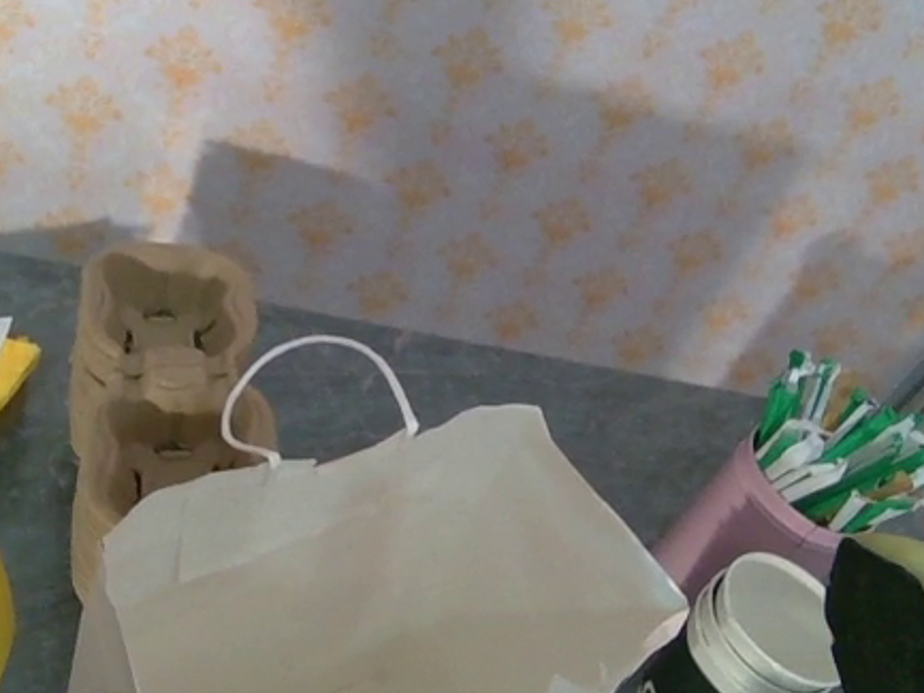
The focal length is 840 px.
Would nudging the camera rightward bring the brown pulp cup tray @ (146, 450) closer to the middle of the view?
No
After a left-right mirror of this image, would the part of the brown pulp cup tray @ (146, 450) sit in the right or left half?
Right
